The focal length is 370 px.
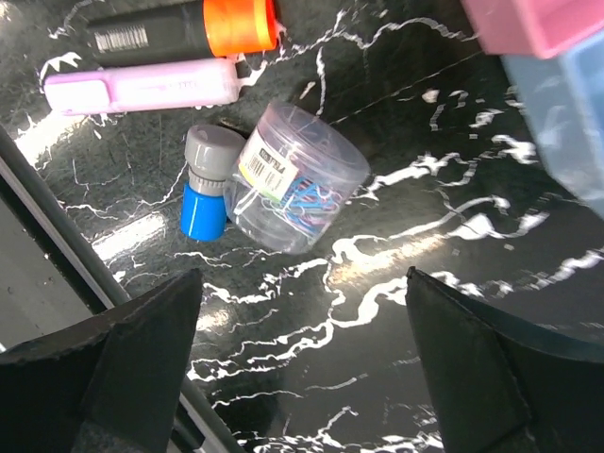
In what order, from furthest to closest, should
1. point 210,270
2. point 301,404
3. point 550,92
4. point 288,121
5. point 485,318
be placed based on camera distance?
point 301,404, point 210,270, point 288,121, point 550,92, point 485,318

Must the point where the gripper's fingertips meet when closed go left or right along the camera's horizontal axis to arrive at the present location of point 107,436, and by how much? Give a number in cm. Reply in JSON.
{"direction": "left", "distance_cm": 4.1}

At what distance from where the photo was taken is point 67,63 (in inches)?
8.73

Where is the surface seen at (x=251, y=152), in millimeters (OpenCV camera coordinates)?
(-25, -36, 173)

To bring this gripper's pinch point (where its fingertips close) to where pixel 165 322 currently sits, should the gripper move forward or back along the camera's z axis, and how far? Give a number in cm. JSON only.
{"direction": "back", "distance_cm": 3.8}

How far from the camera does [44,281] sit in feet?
0.984

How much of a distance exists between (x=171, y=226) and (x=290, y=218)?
0.113 meters

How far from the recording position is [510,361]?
0.239ft

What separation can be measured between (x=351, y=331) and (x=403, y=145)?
13.4 centimetres

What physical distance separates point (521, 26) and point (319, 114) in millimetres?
107

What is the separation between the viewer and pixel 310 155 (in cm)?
15.9

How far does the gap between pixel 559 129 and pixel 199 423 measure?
1.161 feet

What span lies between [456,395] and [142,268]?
24.1cm

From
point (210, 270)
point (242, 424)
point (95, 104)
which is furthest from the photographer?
point (242, 424)

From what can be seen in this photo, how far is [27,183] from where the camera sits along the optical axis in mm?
265

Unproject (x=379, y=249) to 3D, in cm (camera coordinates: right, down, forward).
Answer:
(4.6, 1.2, 23.1)

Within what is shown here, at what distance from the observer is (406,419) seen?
0.941ft

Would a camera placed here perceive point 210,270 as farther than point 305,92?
Yes

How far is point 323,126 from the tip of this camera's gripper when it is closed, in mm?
86

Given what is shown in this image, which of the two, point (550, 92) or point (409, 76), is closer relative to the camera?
point (550, 92)

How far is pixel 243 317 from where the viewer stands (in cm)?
27.6

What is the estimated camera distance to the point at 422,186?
0.210m

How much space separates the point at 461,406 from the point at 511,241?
14.6cm

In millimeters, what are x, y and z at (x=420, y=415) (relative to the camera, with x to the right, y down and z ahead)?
(88, 143, 282)

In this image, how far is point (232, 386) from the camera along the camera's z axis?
1.018 ft

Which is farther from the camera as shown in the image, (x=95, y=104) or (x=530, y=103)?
(x=95, y=104)

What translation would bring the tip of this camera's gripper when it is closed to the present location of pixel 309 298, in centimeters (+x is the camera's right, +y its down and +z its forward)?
(0.4, 2.8, 10.8)
